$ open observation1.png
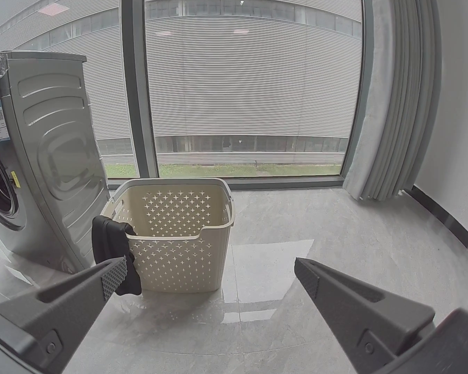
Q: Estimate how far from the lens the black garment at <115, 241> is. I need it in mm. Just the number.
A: 385
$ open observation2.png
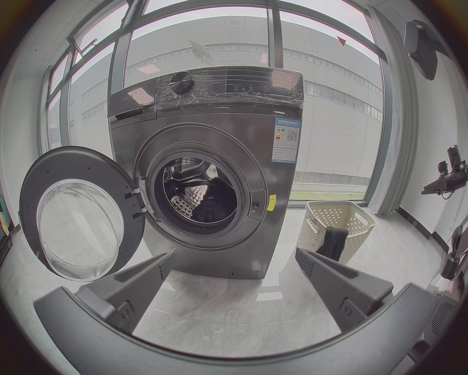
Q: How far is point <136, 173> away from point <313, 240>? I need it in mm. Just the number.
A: 782
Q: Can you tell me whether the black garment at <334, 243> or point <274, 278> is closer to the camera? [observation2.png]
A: black garment at <334, 243>
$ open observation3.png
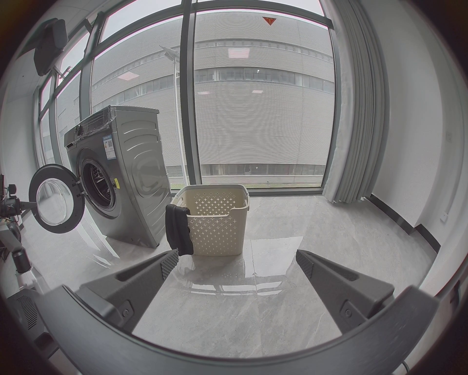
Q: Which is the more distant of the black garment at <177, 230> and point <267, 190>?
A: point <267, 190>
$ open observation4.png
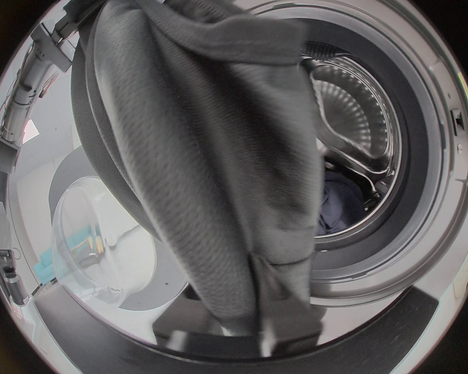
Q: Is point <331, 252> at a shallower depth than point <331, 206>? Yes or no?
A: yes
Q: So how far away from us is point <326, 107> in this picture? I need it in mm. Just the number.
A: 252
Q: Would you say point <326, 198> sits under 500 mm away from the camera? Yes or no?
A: yes
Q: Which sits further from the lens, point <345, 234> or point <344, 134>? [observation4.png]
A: point <344, 134>
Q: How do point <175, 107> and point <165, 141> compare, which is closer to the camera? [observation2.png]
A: point <175, 107>
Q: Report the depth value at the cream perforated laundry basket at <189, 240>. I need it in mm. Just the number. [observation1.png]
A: 444
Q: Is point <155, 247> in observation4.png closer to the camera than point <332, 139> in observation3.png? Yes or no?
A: yes
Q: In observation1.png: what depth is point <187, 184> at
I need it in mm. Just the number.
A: 639
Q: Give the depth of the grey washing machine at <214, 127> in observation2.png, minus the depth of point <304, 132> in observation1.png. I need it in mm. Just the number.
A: -901
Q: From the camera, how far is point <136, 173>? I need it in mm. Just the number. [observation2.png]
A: 362
